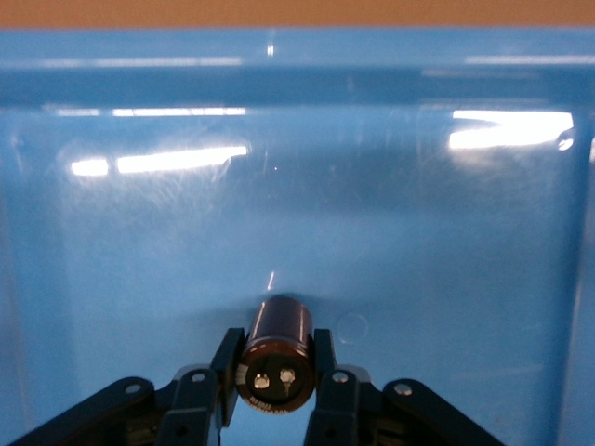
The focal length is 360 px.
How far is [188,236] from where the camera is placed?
0.174 m

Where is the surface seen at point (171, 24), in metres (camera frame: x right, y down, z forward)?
(-0.058, -0.090, 0.159)

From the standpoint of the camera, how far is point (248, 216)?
0.173 metres

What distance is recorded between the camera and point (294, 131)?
0.167 metres

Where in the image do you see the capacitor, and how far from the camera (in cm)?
(278,335), 13.0 cm

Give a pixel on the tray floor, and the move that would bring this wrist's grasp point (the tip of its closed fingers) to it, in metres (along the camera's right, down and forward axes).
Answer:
(297, 213), offset (0.009, -0.069, 0.009)

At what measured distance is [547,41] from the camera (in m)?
0.141

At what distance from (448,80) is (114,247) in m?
0.171

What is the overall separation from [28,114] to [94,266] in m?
0.076

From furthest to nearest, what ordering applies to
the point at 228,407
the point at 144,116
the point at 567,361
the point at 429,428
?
the point at 567,361, the point at 144,116, the point at 228,407, the point at 429,428

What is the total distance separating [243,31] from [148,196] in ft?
0.280

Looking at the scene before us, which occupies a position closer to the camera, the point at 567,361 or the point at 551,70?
the point at 551,70

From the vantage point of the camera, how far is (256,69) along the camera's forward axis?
14.8cm

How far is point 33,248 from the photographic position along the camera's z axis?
0.571 feet

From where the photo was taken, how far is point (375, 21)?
0.160 m

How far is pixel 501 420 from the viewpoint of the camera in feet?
0.630

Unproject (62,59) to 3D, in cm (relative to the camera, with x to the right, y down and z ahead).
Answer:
(-9.5, -6.7, 14.3)

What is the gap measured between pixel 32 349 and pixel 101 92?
13.4cm

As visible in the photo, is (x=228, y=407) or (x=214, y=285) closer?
(x=228, y=407)
